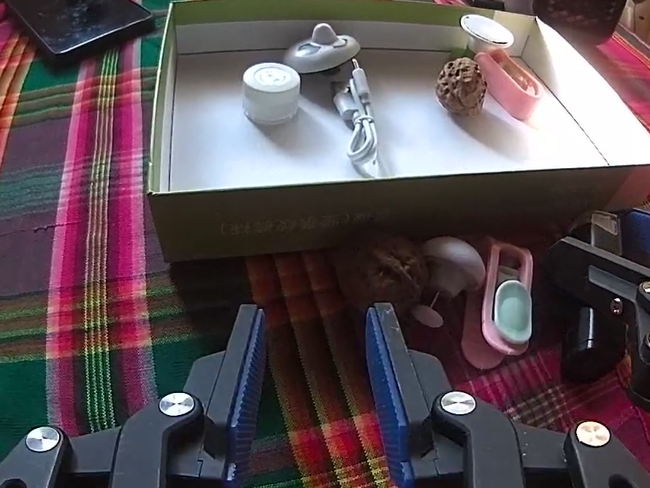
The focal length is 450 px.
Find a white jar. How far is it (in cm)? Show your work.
Pixel: (270, 92)
Edge pixels: (242, 94), (299, 94)
Span in the image = 299 - 242 = 57 px
Real span ≈ 2.7 cm
Depth = focal length · real span / span in the image = 450 · 2.7 / 57 = 21.3 cm
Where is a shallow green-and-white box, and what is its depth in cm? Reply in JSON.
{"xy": [388, 210], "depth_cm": 15.5}
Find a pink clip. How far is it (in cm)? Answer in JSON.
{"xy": [515, 79], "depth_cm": 24.3}
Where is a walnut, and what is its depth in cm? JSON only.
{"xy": [456, 77], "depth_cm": 21.7}
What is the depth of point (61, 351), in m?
0.129
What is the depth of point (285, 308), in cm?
15.0
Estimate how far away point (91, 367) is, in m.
0.128
